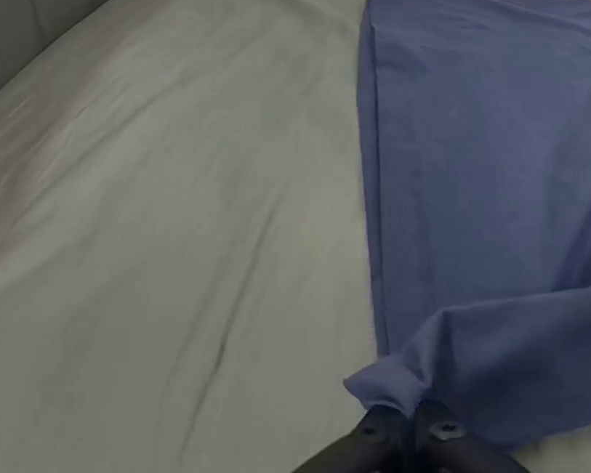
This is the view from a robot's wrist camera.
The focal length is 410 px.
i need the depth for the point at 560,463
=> I'd say 0.104 metres.
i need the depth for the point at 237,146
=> I'd say 0.230 metres.
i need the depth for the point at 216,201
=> I'd say 0.204 metres.
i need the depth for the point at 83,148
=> I'd say 0.270 metres.
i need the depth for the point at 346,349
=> I'd say 0.140 metres.
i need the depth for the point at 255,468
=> I'd say 0.120 metres.
